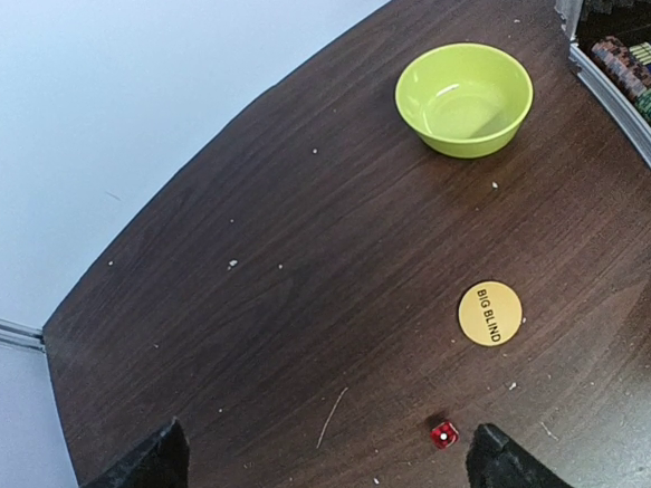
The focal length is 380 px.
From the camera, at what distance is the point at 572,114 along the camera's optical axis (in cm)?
28.0

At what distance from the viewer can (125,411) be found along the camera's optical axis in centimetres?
35.3

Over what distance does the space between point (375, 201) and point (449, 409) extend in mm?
182

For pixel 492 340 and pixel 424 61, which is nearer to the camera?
pixel 492 340

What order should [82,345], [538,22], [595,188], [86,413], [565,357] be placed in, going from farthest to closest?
[82,345]
[86,413]
[538,22]
[595,188]
[565,357]

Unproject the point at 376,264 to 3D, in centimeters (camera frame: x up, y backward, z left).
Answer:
(-1.6, -30.6, -4.2)

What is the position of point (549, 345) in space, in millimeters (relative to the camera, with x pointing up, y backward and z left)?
(-71, -229, -160)

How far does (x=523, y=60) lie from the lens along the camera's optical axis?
0.32 meters

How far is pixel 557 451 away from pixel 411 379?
124 mm

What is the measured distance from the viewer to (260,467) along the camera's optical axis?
276 millimetres

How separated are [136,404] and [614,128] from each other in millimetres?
551

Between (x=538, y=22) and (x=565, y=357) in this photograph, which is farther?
(x=538, y=22)

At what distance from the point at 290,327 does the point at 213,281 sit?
10.3 cm

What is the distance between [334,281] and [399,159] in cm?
12.6

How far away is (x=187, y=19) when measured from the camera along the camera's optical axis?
334mm

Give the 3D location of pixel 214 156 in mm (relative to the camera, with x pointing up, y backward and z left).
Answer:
(106, -436, 134)

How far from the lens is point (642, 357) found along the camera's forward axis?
19.5cm

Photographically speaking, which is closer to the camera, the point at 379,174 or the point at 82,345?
the point at 379,174

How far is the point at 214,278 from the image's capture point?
36.6 centimetres

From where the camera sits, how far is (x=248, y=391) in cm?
30.7

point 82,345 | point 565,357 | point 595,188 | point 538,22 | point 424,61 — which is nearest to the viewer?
point 565,357

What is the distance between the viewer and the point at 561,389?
0.21 metres

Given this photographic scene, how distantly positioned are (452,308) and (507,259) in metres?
0.06
